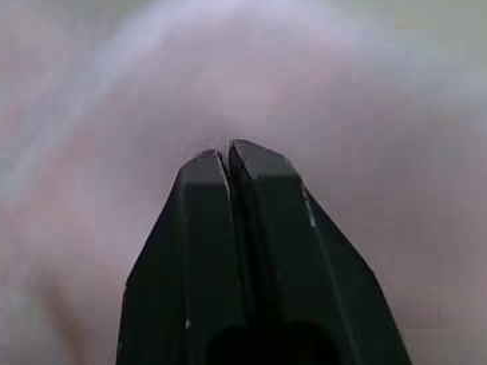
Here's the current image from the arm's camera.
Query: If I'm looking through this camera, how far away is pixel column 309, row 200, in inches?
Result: The camera is 2.9 inches from pixel column 309, row 200.
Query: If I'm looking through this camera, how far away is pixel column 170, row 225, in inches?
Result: The camera is 2.9 inches from pixel column 170, row 225.
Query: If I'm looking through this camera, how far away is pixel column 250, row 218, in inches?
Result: The camera is 2.9 inches from pixel column 250, row 218.
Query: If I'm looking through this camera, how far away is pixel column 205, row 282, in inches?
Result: The camera is 2.5 inches from pixel column 205, row 282.
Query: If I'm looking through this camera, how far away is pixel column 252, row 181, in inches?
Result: The camera is 2.9 inches from pixel column 252, row 181.
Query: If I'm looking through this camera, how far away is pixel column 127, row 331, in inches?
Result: The camera is 2.5 inches from pixel column 127, row 331.
